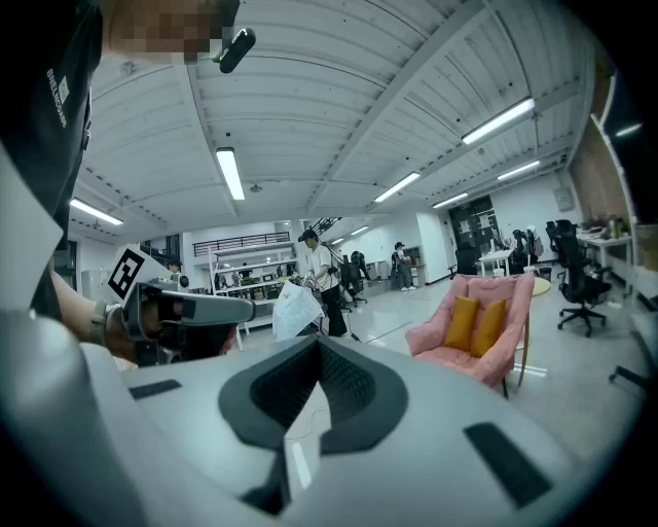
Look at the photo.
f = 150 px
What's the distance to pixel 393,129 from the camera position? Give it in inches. Roughly 69.8 inches from the viewpoint.
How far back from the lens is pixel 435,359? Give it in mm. About 721 millimetres from the camera.
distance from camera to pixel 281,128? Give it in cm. The camera is 158.1 centimetres from pixel 281,128.
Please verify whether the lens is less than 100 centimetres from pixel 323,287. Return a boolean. False
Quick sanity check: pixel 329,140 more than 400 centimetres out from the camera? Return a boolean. False
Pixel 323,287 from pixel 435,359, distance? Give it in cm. approx 161.4 centimetres
